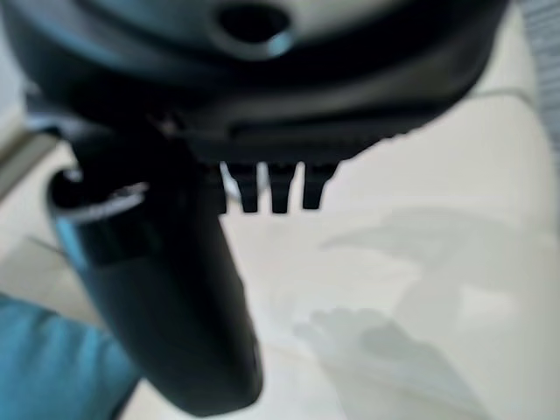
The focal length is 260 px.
1. What's the range from the camera to the spot at pixel (386, 305) (centimetres)? Digits only.
23.7
2. Can you estimate how far the spot at pixel (283, 318) is from the spot at pixel (386, 305) (centimetres)? Digits only.
11.5
3. Estimate the real-world distance between the spot at pixel (210, 270) and the spot at pixel (376, 341). Measure in centimetres. Digits only.
20.9
4. Which sits closer to the camera, the spot at pixel (385, 136) or the spot at pixel (376, 341), in this frame?
spot at pixel (385, 136)
5. distance from the spot at pixel (51, 204) to the spot at pixel (385, 136) (centimetres)? Digits only.
7.5
6. Along the viewing direction, how far away is the spot at pixel (210, 270) (centimetres)? Digits only.
6.8
